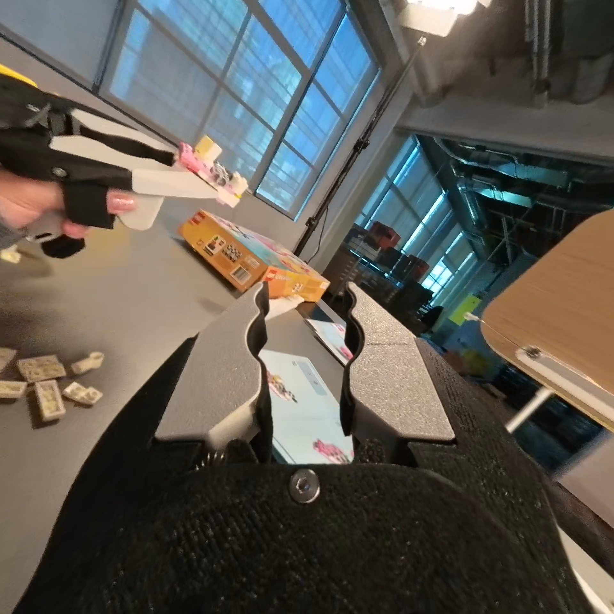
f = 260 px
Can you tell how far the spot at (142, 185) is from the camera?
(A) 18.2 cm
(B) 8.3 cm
A

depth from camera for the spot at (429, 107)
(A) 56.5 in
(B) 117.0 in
B

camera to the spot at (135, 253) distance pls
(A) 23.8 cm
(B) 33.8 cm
B

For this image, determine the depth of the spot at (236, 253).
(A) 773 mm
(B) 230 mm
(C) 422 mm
C

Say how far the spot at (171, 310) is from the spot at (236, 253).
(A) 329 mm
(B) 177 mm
B

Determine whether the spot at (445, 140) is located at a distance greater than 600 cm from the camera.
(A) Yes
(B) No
B

